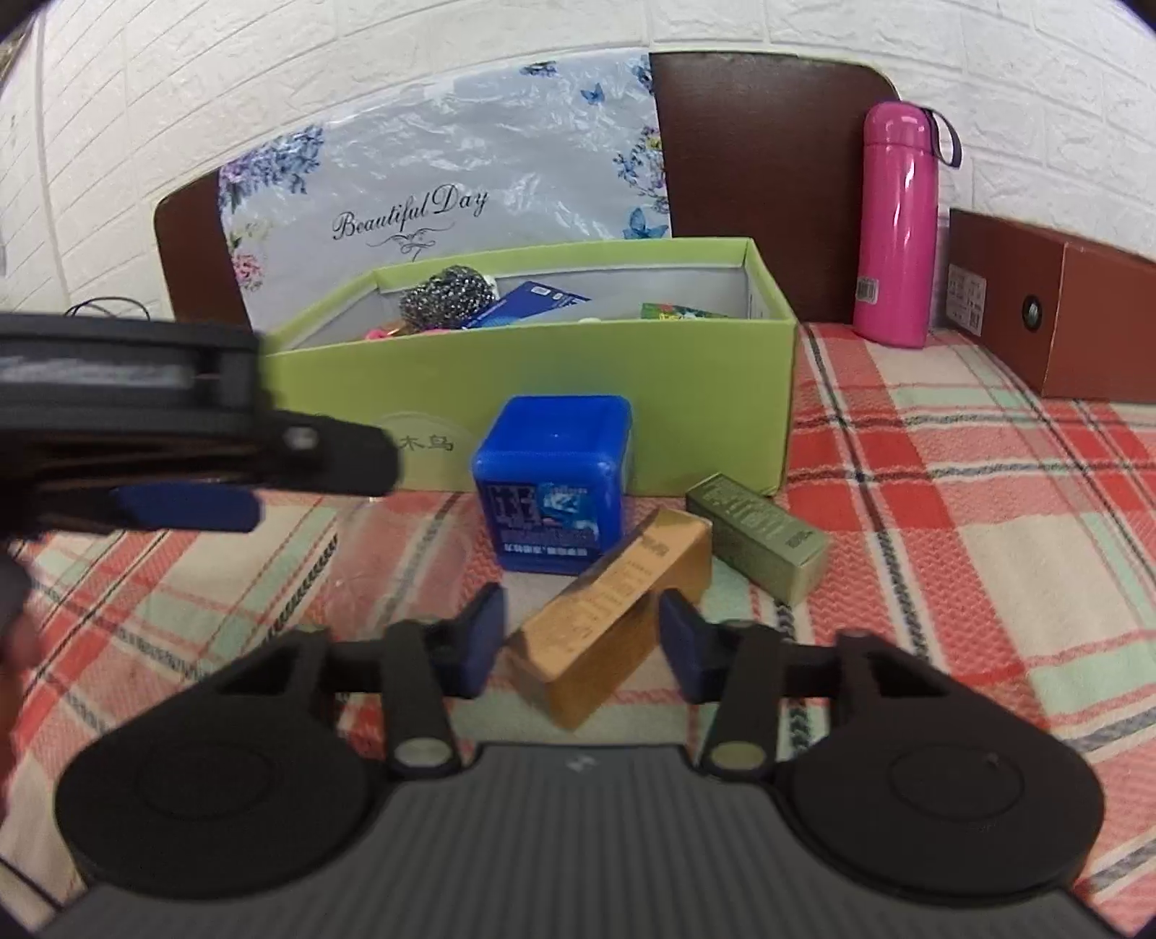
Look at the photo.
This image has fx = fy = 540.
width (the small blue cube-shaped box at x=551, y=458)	5 centimetres
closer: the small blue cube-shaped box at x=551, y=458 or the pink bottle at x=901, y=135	the small blue cube-shaped box
